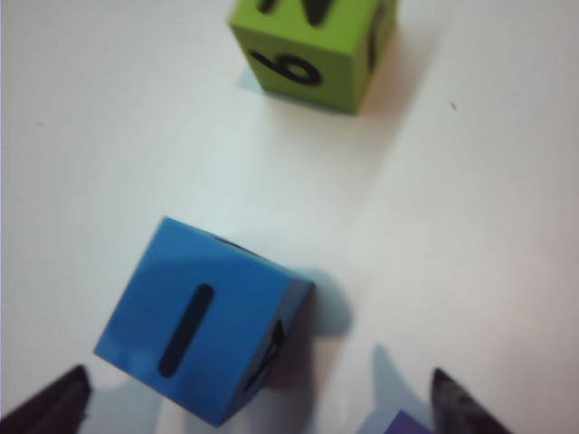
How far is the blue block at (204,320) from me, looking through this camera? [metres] Measured from the camera, the blue block at (204,320) is 0.130 metres away.
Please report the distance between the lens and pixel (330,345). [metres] The range from the camera to pixel (330,345) is 0.170 metres.
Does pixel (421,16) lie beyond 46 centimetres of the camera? no
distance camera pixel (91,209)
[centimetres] From the viewpoint of this photo, pixel (91,209) is 20.3 centimetres away.
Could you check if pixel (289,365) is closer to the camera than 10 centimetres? no
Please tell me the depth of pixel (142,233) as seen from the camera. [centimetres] In this image, the depth of pixel (142,233) is roughly 19.5 centimetres.
